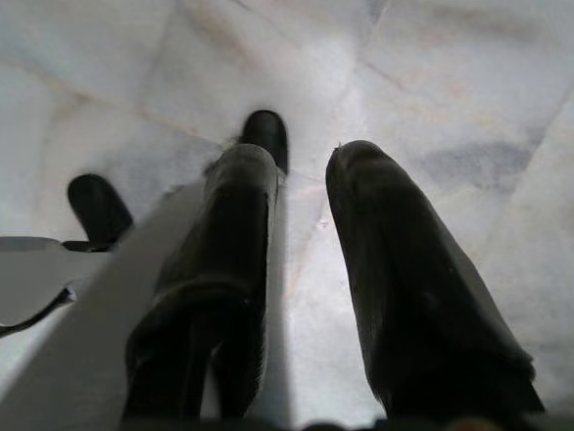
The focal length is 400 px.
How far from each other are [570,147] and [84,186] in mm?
776

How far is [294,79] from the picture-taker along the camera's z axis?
0.59 m

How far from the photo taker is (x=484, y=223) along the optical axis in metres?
0.64

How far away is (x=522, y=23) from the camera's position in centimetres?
58.4

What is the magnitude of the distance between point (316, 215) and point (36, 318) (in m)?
0.39

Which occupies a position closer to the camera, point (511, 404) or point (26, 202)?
point (511, 404)

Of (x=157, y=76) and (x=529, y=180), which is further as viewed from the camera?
(x=529, y=180)

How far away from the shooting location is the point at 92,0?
559 mm

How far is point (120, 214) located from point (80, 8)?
0.997 feet

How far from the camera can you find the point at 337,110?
23.53 inches

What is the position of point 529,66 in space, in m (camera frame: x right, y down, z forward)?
(0.380, -0.234, 0.596)

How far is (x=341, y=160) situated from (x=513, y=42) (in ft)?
2.15

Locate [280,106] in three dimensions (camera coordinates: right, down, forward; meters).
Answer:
(-0.009, -0.168, 0.595)

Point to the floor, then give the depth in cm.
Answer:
[451, 68], 59.1 cm

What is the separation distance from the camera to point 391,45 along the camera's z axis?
22.88 inches

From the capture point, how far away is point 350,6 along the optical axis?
56.9cm

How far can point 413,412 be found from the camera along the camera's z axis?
0.256 ft
